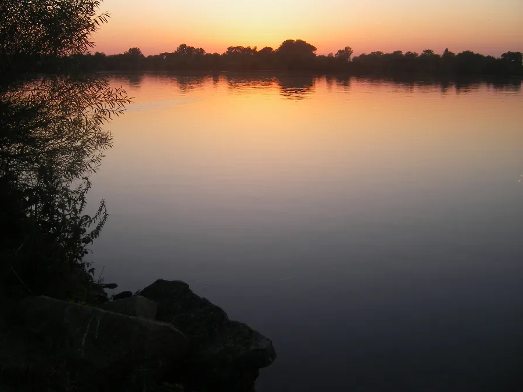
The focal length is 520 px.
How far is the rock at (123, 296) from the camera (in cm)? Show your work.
Edge pixels: (112, 297), (132, 292)
Real span: about 30.6 cm
Span in pixels = sqrt((132 - 112)^2 + (297 - 292)^2) = 21 px
Depth = focal length * real span / span in pixels = 520 * 30.6 / 21 = 757.7 cm
